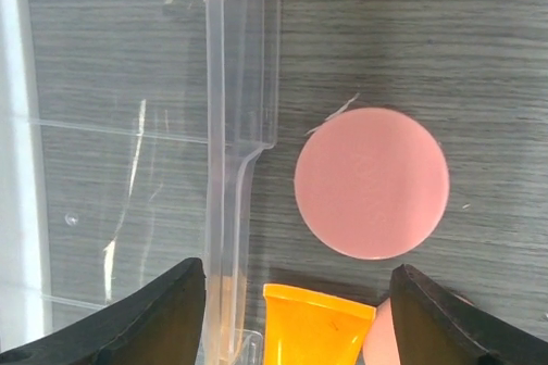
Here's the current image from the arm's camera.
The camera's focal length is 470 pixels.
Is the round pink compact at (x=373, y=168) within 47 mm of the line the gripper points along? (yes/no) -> yes
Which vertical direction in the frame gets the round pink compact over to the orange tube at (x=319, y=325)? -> down
